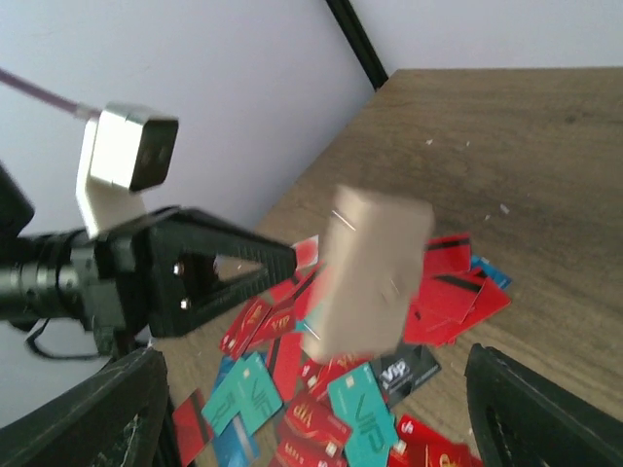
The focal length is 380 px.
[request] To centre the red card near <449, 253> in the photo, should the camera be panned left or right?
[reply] right
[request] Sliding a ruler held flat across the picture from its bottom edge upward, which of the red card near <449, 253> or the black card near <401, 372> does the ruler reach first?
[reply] the black card
